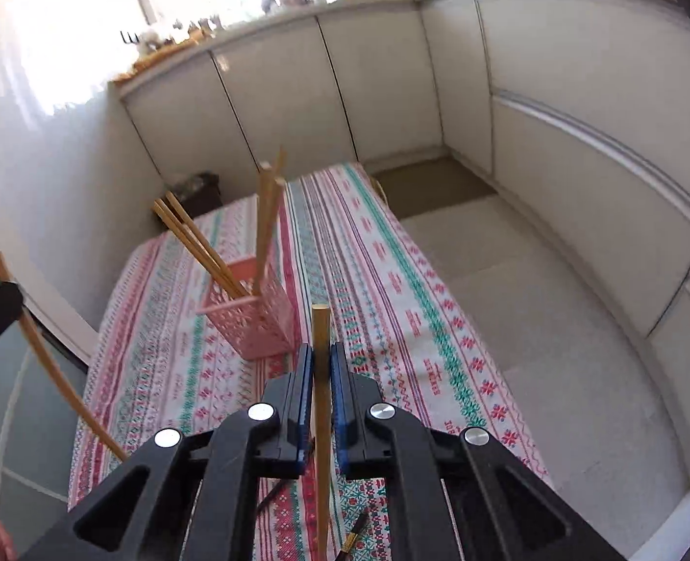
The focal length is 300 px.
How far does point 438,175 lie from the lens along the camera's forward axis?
3.802ft

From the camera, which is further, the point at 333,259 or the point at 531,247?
the point at 531,247

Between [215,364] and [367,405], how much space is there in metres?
0.338

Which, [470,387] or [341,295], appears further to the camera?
[341,295]

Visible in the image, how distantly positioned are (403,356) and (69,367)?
0.552m

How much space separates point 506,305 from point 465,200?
0.480 meters

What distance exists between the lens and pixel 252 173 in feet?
3.750

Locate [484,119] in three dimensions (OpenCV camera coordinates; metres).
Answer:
(0.469, -0.523, 0.817)

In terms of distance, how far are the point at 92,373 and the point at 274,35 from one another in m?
1.135

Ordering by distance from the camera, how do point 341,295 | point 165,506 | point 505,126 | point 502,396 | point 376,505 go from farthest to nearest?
point 505,126 → point 341,295 → point 502,396 → point 376,505 → point 165,506

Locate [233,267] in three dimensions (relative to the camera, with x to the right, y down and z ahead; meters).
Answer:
(-0.133, -0.016, 0.343)

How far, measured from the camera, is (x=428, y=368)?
301mm

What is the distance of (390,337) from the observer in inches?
13.31

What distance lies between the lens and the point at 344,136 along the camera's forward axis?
112.1 cm

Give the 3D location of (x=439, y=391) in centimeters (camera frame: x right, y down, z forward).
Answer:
(9.7, 11.1, 28.1)

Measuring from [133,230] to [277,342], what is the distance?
0.785 meters

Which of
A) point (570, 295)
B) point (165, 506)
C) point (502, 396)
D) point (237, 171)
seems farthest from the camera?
point (237, 171)

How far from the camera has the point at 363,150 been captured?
1178mm

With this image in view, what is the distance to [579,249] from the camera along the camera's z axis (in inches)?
23.46

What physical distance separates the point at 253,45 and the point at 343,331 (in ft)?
3.418

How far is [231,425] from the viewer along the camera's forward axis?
7.1cm

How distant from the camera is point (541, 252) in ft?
2.493

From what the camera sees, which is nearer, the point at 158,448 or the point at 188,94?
the point at 158,448
